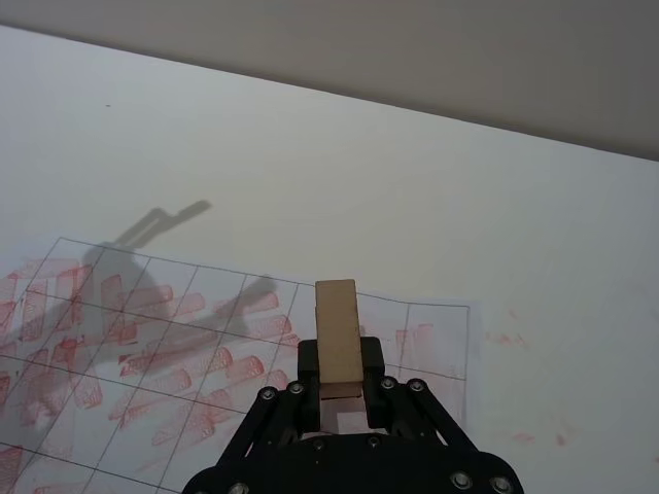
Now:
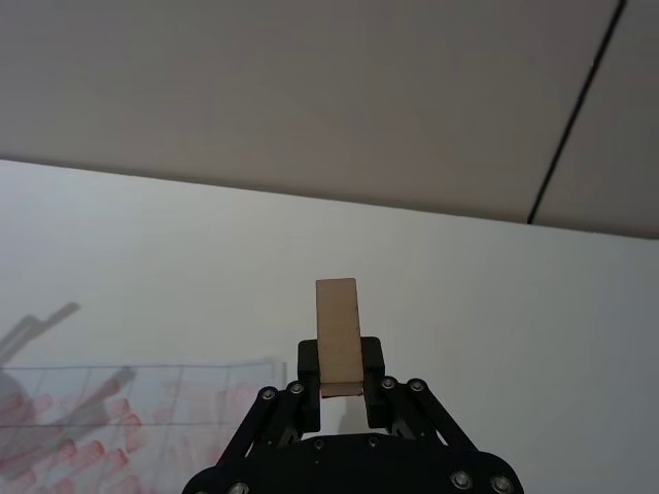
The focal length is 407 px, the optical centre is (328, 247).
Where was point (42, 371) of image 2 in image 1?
[192, 269]
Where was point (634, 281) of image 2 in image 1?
out of view
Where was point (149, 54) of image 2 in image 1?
out of view
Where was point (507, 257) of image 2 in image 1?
out of view
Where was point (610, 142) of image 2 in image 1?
out of view
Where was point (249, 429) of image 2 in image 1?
on the gripper
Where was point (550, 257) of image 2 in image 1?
out of view
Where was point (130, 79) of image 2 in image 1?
out of view
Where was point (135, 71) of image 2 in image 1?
out of view
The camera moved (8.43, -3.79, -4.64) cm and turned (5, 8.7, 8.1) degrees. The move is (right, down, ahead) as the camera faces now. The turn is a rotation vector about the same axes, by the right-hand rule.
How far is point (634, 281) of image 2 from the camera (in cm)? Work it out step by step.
Same point in image 1: out of view, so can't triangulate
Estimated depth ~ 29.6 cm
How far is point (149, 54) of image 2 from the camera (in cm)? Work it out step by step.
Same point in image 1: out of view, so can't triangulate
Estimated depth ~ 33.2 cm
